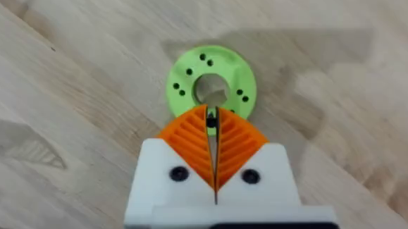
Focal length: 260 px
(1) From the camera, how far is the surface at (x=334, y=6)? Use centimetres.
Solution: It's 25.1cm away.
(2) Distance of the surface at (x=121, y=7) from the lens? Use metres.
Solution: Depth: 0.268m.
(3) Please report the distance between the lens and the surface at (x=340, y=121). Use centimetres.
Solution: 27.0cm or so.
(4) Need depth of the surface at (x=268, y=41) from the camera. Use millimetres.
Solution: Close to 262mm.
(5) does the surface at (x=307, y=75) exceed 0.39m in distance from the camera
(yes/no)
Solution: No
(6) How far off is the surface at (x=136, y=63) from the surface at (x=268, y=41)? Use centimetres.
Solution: That's roughly 14.0cm.
